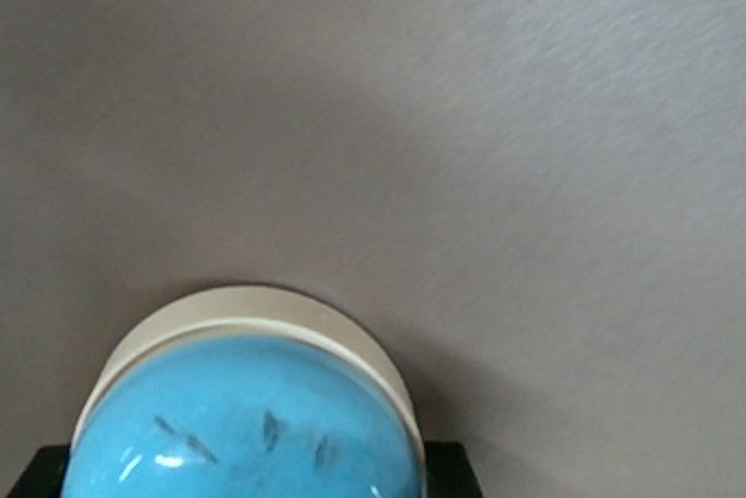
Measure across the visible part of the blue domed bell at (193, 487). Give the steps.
Physical size ≈ 5.6 cm
Opposite edges: (63, 487), (424, 487)
Size in pixels = 424 − 63 = 361 px
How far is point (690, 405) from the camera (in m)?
0.151
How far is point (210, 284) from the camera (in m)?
0.147
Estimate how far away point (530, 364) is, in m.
0.150
